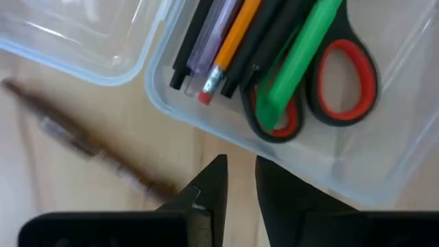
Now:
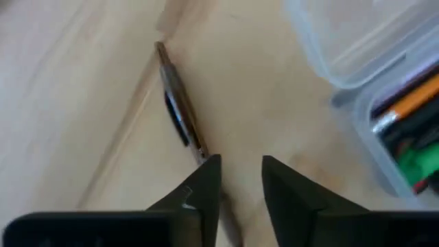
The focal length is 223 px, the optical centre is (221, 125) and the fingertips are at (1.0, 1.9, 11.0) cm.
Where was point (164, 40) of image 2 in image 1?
[13, 77]
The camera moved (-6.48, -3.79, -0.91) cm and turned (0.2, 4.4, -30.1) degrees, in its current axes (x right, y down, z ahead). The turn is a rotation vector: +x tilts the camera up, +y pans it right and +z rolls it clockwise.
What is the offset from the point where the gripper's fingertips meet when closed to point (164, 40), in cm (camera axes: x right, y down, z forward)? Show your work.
Match in image 1: (13, 77)
Lens distortion: small
Without the rotation = (13, 77) rotated by (-0.2, -4.4, 30.1) degrees = (37, -35)
Parallax in x = 37 − 164 = -127 px
Pixels from centre = 37 − 221 = -184 px
Depth = (focal length × move right − pixels from centre × move ahead) ÷ parallax = (223 × (-6.48) − (-184) × (-0.91)) ÷ (-127) = (-1445.04 − 167.44) ÷ (-127) = -1612.48 ÷ (-127) = 12.7 cm
Right of the camera = (x − centre x) × depth ÷ focal length = (164 − 221) × 12.7 ÷ 223 = -3.2 cm
Down from the camera = (y − centre y) × depth ÷ focal length = (40 − 125) × 12.7 ÷ 223 = -4.8 cm
Offset = (right, down, depth) − fingertips = (-3.2, -4.8, 12.7) − (1.0, 1.9, 11.0) = (-4.2, -6.7, 1.7) cm
Would the fingertips close on that exact spot? no
